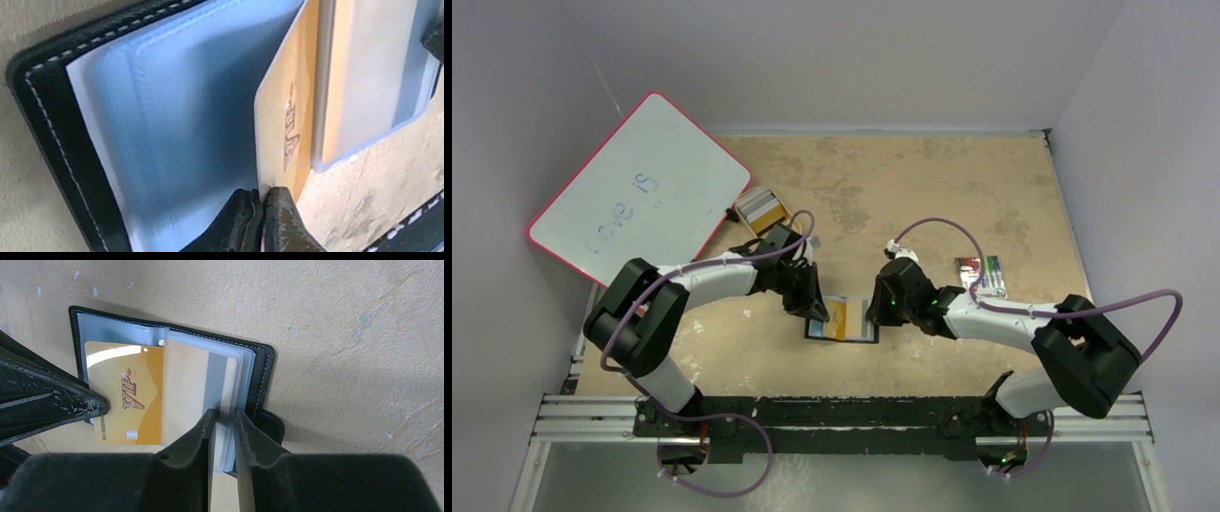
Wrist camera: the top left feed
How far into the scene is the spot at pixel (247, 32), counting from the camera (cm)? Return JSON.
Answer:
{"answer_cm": 12.9}
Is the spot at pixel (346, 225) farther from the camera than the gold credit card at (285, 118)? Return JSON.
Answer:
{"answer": true}
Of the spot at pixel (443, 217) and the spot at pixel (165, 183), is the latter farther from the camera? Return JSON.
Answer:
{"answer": false}
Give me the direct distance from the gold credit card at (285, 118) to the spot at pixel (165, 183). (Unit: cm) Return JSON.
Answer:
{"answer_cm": 3.6}
